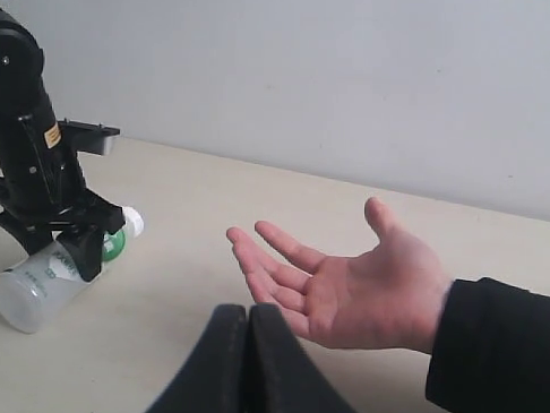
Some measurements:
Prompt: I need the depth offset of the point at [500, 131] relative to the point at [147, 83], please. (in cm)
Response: -22.4

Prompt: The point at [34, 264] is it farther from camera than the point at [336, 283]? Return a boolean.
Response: True

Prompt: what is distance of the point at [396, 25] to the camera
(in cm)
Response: 68.6

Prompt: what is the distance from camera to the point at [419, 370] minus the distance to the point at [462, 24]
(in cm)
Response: -17.1

